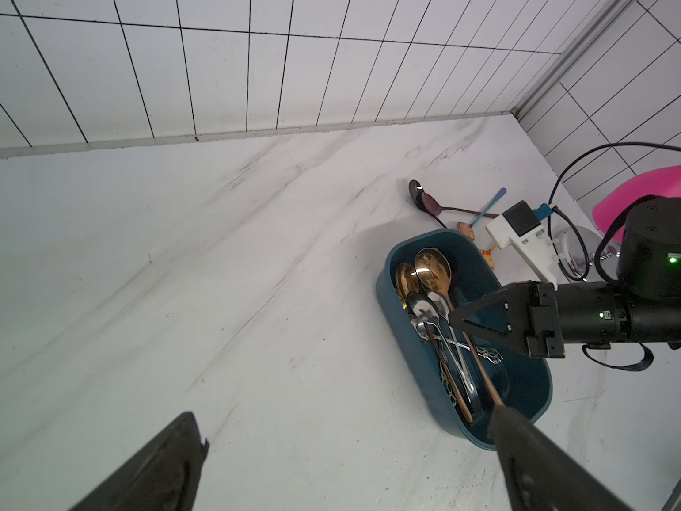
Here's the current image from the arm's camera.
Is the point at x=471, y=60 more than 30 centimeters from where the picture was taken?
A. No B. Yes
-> B. Yes
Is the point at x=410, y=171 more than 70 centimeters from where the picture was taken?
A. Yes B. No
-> B. No
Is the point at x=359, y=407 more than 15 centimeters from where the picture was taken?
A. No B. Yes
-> B. Yes
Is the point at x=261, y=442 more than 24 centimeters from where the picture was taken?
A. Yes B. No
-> A. Yes
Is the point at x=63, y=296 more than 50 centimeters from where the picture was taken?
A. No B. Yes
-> A. No
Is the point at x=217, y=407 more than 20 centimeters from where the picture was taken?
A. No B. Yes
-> B. Yes
